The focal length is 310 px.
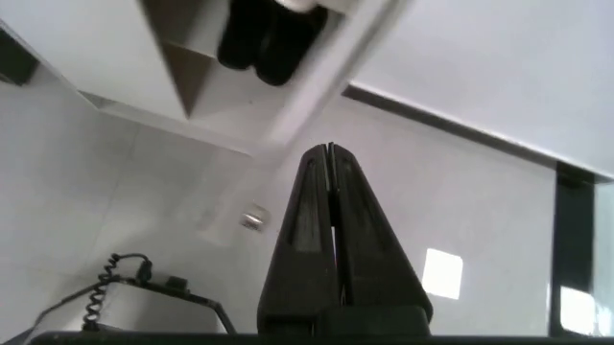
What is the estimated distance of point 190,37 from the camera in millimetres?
619

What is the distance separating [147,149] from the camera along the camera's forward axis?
88.0cm

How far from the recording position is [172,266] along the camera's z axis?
2.789 feet

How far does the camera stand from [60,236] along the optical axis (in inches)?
31.86

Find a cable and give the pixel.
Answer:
[125,278]

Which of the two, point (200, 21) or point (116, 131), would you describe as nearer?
point (200, 21)

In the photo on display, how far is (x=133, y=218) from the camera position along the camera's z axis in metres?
0.848

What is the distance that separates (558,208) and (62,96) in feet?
5.399

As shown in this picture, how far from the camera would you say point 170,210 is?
868 mm

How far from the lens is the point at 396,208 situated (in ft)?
3.325

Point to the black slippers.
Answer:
(263, 38)

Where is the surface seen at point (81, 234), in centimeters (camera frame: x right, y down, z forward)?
(-59.0, 16.4, 81.7)

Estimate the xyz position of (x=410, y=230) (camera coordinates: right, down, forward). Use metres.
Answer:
(0.341, 0.190, 1.012)

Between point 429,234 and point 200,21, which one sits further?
point 429,234

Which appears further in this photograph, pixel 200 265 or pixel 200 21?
pixel 200 265

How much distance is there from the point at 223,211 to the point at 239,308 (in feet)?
0.902

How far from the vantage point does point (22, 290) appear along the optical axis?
0.786 meters

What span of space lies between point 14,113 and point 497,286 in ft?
5.070

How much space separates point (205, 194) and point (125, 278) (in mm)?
292
